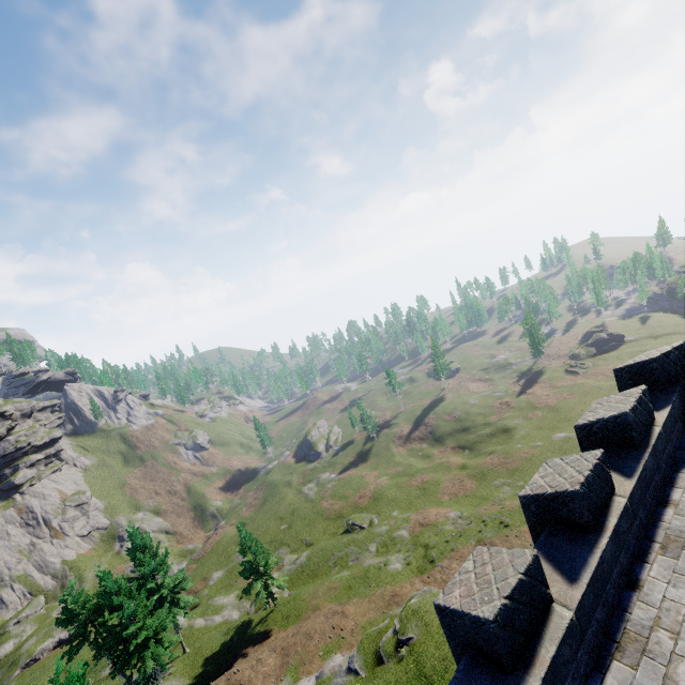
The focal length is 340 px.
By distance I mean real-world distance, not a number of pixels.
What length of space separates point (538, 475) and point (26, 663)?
6999cm

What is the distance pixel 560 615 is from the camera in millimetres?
5062

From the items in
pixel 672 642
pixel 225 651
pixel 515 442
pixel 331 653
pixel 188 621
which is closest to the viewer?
pixel 672 642

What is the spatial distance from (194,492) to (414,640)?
6815 cm

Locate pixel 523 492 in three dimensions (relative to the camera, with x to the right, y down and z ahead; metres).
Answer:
(3.70, 3.07, 6.98)

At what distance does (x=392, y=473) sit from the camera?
216ft

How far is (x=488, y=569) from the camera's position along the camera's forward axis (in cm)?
541

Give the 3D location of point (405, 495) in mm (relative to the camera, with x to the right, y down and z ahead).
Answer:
(10118, 24645, 55344)

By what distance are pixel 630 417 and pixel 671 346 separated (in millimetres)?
3685

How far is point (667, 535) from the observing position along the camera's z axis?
666 cm

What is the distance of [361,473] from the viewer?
6888cm

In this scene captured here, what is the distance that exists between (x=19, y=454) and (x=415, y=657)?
79.5 m

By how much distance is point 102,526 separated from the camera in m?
66.4

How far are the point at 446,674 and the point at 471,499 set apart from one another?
99.8 feet

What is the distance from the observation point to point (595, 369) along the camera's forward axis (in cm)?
7288

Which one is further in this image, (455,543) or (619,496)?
(455,543)

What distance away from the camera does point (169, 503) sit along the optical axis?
75.1 metres

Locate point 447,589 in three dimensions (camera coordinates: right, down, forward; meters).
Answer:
(1.73, 4.04, 5.61)

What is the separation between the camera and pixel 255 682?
92.2 feet

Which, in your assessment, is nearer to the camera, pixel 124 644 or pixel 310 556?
pixel 124 644

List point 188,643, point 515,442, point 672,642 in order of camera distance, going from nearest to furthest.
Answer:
point 672,642 → point 188,643 → point 515,442

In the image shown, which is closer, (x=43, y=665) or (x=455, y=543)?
(x=455, y=543)

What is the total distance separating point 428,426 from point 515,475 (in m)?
29.0
